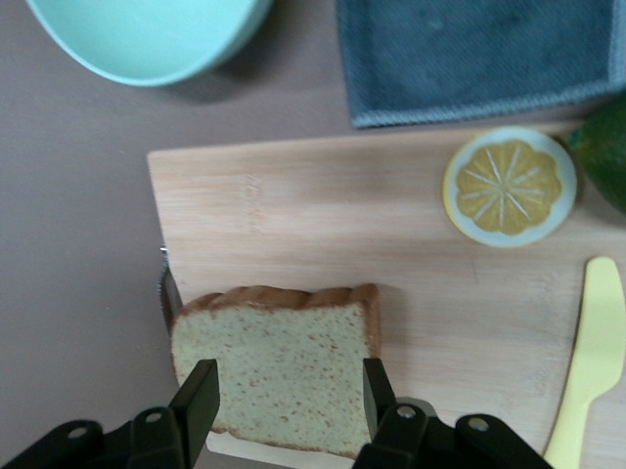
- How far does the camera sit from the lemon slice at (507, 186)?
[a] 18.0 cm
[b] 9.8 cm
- a
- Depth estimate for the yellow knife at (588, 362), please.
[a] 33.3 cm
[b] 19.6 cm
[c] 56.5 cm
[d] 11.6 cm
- b
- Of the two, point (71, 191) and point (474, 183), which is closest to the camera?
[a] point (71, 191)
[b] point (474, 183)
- b
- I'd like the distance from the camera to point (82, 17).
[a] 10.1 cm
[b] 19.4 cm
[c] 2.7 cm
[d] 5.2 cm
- b
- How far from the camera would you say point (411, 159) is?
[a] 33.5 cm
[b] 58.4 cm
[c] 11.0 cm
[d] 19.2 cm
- d
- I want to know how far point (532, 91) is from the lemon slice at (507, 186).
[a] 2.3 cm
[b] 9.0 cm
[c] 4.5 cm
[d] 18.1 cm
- c
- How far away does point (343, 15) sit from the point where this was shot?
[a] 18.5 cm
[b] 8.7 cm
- a
